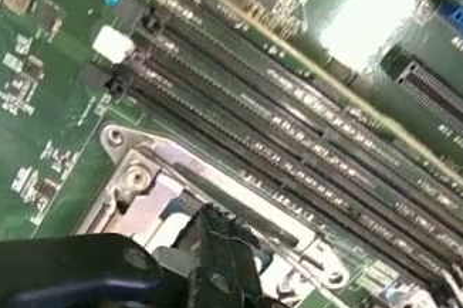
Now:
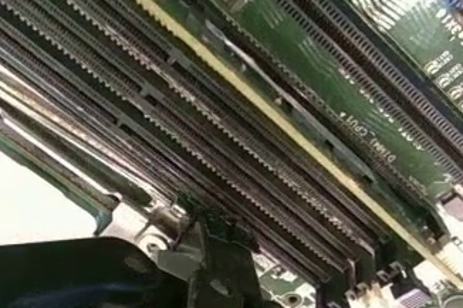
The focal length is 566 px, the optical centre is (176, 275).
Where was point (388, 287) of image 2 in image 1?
out of view
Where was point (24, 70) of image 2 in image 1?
[211, 155]
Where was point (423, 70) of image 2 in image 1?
out of view
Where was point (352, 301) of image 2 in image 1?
out of view
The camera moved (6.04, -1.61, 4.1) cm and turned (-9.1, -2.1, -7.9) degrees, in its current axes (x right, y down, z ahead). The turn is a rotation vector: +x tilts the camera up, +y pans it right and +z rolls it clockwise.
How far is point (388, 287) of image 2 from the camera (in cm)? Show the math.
Same point in image 1: out of view, so can't triangulate
Estimated depth: about 14.1 cm
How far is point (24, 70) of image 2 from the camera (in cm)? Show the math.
Same point in image 1: (211, 155)
Lens distortion: small
Without the rotation = (211, 155) rotated by (9.1, 2.1, 7.9) degrees = (257, 64)
Disparity in x = 257 - 24 = 233 px
Pixels from centre = 257 - 176 = 81 px
Depth = (focal length * move right - pixels from centre * move ahead) / disparity = (566 * 6.04 - 81 * 4.1) / 233 = (3418.64 - 332.1) / 233 = 3086.54 / 233 = 13.2 cm
